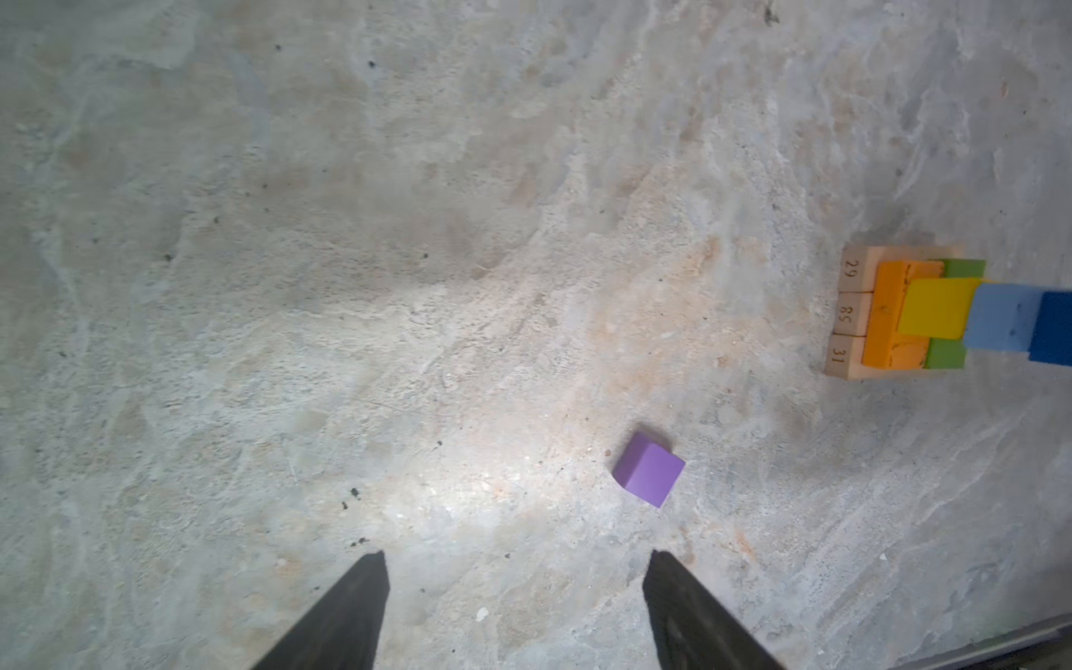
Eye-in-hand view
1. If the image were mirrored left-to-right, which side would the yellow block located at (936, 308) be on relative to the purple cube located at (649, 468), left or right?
left
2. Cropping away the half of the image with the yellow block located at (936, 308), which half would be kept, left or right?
left
